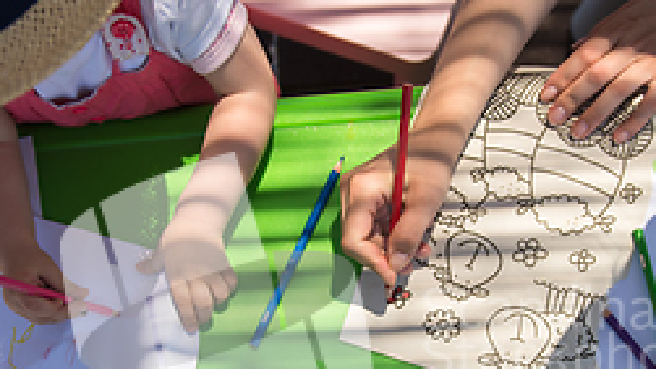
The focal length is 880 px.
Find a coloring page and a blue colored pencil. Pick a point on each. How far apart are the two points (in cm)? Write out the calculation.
Coloring page: at (521, 252), depth ≈ 71.3 cm
Blue colored pencil: at (296, 252), depth ≈ 73.4 cm
Gap across the image ≈ 18.3 cm
Depth gap = 73.4 - 71.3 = 2.1 cm
Total distance = √(gap across the image² + depth gap²) = √(18.3² + 2.1²) = 18.4 cm
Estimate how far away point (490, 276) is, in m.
0.711
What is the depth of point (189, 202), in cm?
73.5
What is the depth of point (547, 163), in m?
0.731
